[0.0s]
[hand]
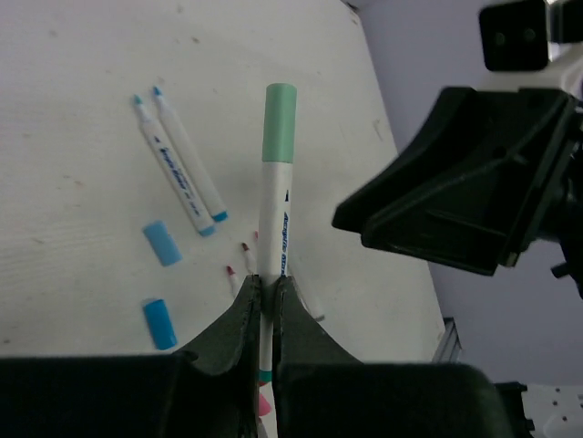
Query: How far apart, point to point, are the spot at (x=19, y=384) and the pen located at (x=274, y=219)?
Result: 11.0 cm.
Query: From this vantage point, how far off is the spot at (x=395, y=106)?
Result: 79.5 cm.
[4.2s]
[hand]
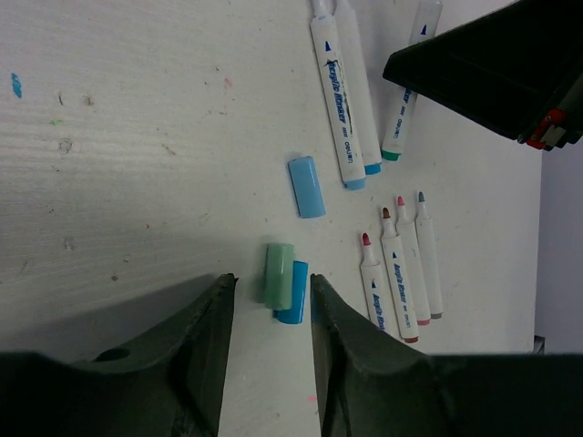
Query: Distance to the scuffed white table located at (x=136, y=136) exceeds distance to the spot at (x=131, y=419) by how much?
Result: 7.0 cm.
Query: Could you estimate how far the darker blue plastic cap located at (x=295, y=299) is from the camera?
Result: 17.3 cm.
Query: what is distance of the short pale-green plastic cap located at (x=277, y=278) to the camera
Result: 16.7 cm.
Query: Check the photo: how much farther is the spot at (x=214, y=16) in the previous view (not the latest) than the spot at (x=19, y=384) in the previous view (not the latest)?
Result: 31.7 cm.
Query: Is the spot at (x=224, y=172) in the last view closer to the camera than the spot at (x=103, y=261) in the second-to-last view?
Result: Yes.
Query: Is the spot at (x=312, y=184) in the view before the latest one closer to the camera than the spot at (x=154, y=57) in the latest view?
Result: No.
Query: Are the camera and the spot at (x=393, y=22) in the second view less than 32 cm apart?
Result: Yes.
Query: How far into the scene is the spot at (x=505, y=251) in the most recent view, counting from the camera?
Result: 47.6 cm.
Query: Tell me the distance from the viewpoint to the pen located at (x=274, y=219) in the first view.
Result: 13.9 cm.
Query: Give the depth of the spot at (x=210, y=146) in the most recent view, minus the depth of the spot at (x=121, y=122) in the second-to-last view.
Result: -9.4 cm.
